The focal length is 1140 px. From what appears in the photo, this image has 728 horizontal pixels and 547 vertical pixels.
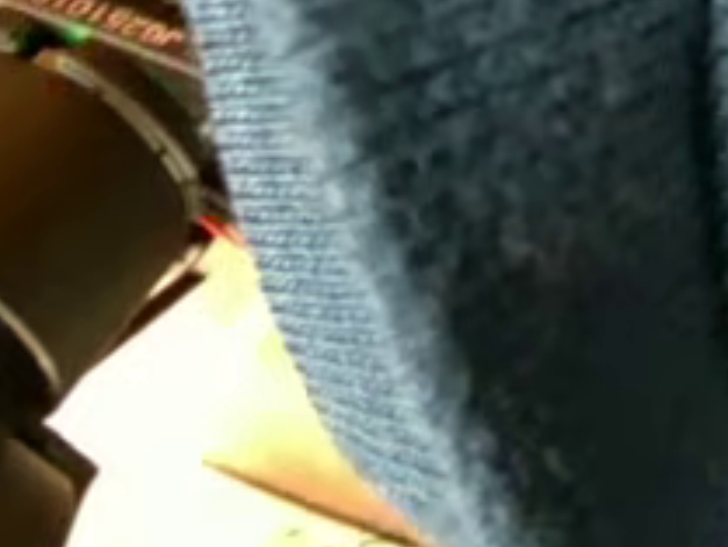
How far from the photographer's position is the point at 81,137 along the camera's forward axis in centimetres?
23.7

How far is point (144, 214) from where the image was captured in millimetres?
235

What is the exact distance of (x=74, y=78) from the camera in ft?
0.81

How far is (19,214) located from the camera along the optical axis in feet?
0.74

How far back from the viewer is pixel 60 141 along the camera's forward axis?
236 mm

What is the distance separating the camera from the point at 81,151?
0.772 ft

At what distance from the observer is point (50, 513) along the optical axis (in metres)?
0.20

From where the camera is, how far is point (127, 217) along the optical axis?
233 millimetres

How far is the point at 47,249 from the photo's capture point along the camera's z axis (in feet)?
0.73

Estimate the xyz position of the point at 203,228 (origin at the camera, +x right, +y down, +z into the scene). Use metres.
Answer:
(-0.031, -0.009, 0.249)

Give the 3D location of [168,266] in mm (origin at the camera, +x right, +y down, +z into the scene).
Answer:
(-37, -1, 239)

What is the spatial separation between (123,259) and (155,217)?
0.037 ft

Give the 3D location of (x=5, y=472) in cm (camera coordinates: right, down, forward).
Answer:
(-5.4, 3.1, 19.4)
